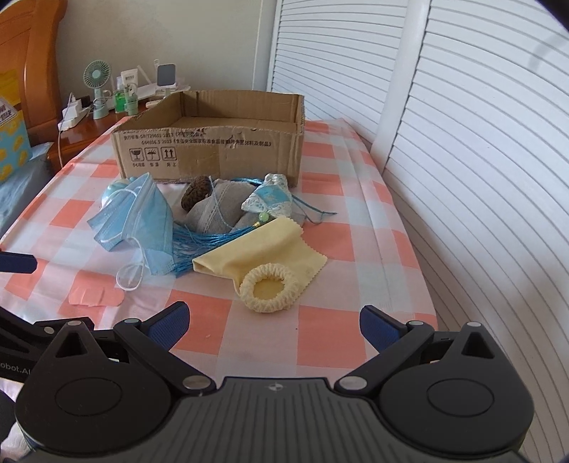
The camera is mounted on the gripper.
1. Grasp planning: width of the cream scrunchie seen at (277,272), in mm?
The cream scrunchie seen at (277,272) has a width of 48 millimeters.
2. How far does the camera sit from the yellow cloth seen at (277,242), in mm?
In camera coordinates, the yellow cloth seen at (277,242) has a depth of 234 millimeters.
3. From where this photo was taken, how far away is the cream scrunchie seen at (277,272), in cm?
From the viewpoint of this photo, the cream scrunchie seen at (277,272) is 21.9 centimeters away.
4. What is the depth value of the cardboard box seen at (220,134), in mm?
The cardboard box seen at (220,134) sits 282 millimeters from the camera.
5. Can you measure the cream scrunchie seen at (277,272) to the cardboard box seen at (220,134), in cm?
The Euclidean distance from the cream scrunchie seen at (277,272) to the cardboard box seen at (220,134) measures 17.5 centimeters.
